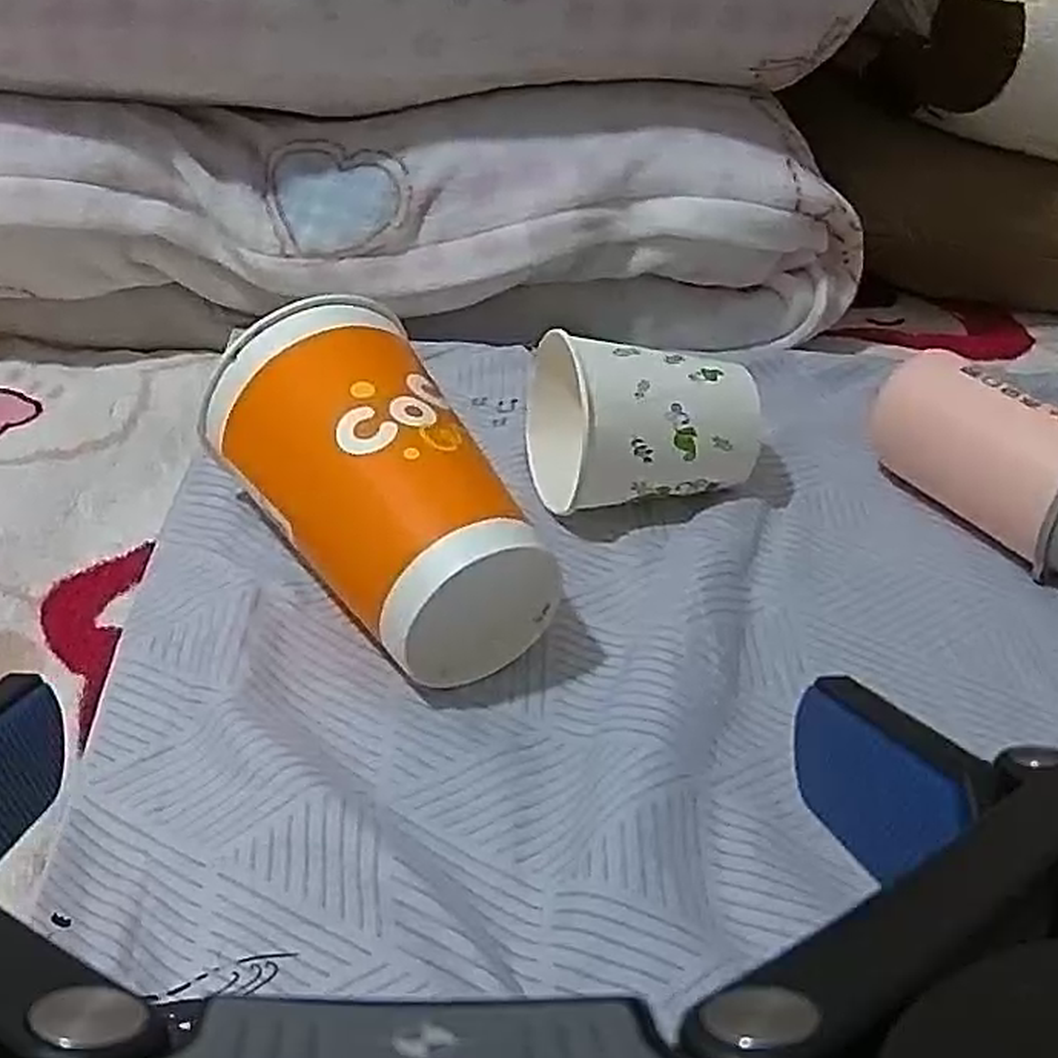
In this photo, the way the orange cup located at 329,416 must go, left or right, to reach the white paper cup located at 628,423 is right.
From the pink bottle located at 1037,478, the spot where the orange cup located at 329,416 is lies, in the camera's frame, 26.9 centimetres to the left, 2.4 centimetres up and 1.8 centimetres back.
